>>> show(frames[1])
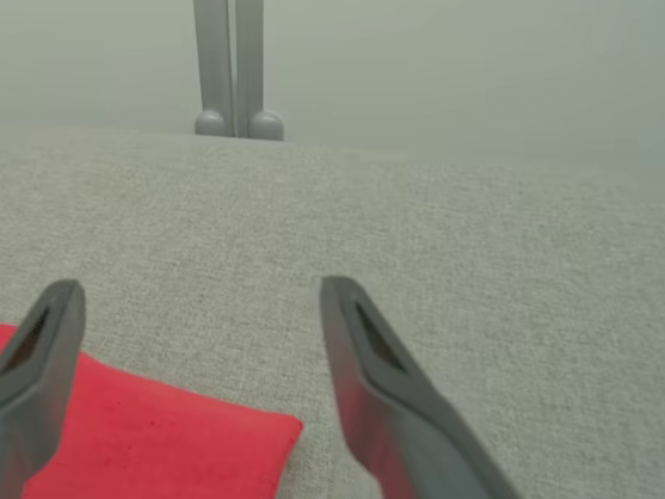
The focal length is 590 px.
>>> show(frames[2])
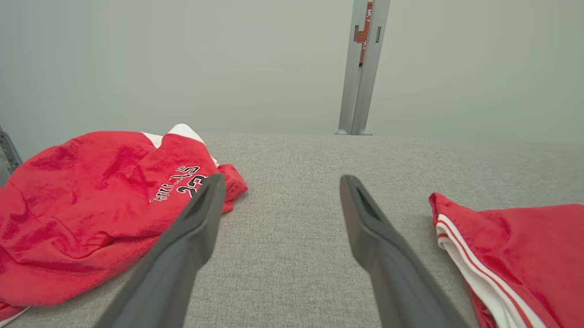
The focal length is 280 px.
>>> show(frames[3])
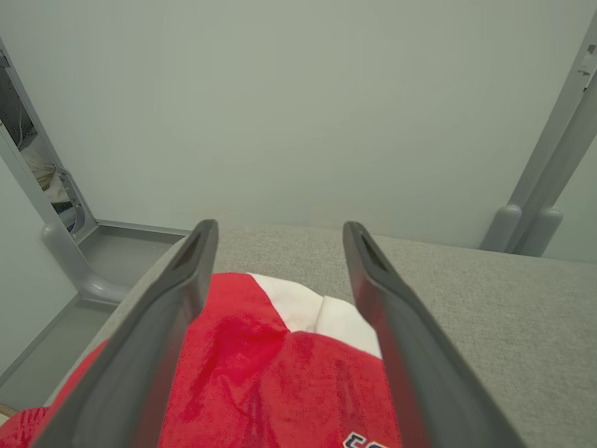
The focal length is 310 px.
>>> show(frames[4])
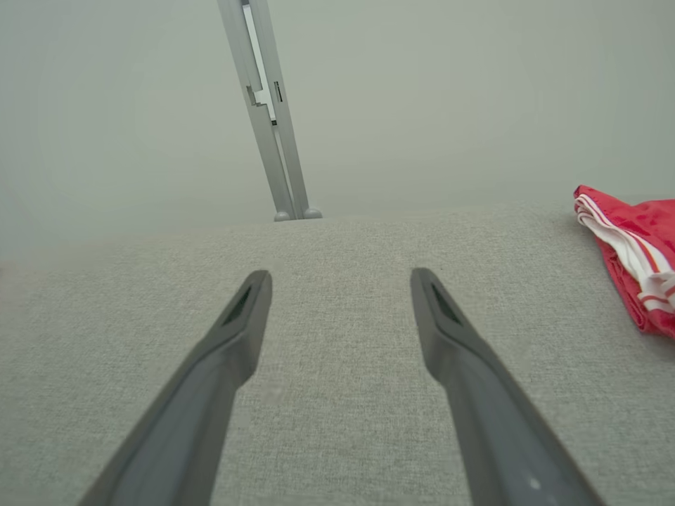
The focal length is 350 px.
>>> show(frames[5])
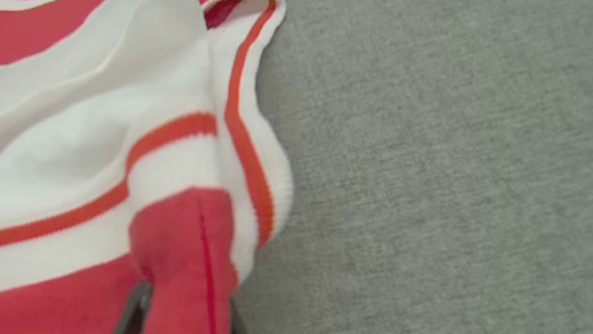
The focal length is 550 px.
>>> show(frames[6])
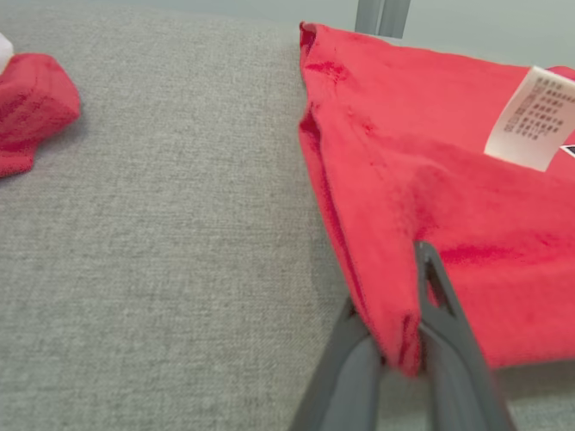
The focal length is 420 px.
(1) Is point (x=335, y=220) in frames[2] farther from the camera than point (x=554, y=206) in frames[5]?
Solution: Yes
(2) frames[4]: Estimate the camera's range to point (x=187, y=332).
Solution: 0.277 m
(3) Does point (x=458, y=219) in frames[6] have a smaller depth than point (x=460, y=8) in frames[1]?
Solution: Yes
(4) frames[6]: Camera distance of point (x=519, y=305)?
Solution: 0.118 m
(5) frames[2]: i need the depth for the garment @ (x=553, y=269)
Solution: 0.202 m
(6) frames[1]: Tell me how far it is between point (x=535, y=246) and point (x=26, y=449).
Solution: 0.279 m
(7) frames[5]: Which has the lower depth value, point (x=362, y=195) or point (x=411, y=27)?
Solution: Point (x=362, y=195)
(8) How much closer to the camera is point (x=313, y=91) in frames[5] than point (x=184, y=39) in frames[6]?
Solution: 0.100 m
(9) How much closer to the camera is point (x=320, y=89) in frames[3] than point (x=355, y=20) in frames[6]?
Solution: 0.131 m
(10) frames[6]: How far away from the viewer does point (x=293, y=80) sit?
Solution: 0.248 m
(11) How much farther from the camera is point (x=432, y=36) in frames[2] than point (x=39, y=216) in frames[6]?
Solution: 0.499 m
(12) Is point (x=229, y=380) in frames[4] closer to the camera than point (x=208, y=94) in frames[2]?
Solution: Yes
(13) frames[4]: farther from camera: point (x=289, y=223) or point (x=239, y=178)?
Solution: Point (x=239, y=178)
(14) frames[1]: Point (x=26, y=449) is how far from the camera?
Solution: 0.074 m
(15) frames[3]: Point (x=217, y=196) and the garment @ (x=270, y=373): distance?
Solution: 0.550 m
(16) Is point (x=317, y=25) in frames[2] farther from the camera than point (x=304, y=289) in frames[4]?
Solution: Yes
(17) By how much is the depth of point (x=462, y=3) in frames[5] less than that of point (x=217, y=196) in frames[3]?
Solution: 0.475 m
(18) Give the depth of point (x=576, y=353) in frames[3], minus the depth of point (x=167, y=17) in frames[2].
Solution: -0.409 m
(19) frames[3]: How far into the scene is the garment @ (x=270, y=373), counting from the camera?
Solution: 0.173 m
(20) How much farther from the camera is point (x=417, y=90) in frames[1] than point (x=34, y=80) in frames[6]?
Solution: 0.498 m
